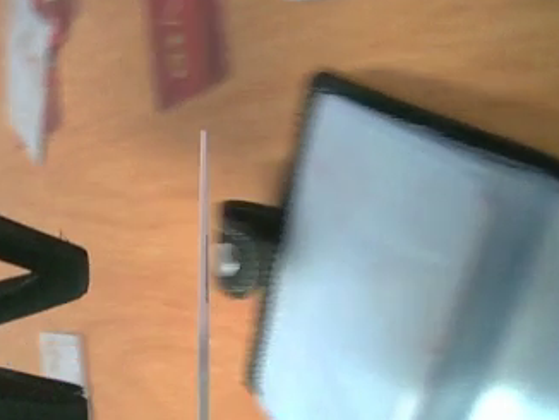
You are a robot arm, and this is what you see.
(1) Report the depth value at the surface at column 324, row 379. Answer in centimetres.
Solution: 17.2 centimetres
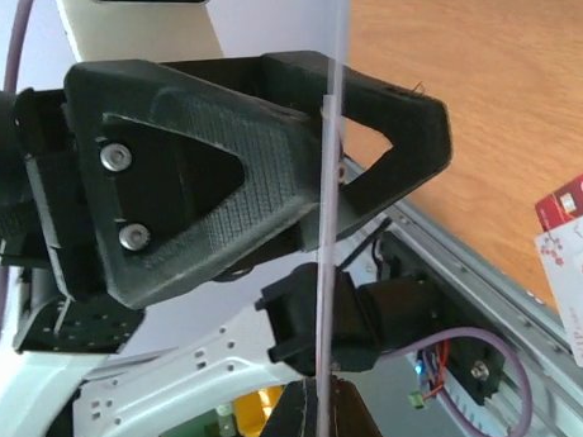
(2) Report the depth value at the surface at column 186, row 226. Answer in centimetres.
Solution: 13.6 centimetres
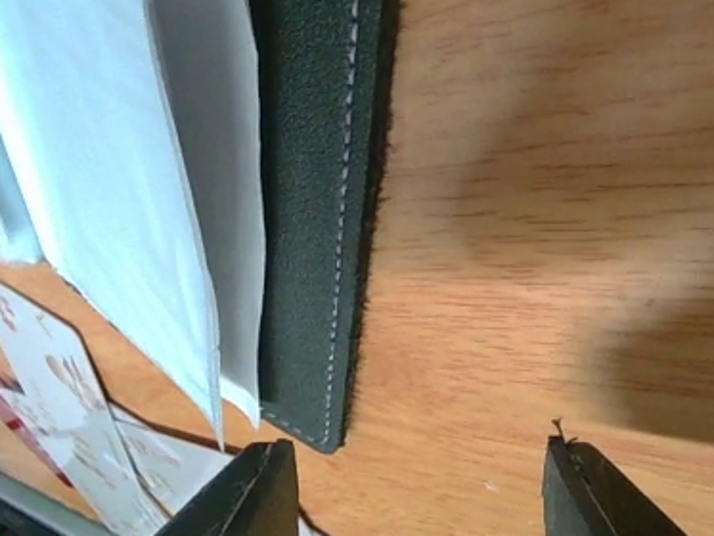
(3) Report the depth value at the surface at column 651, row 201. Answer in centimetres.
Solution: 7.3 centimetres
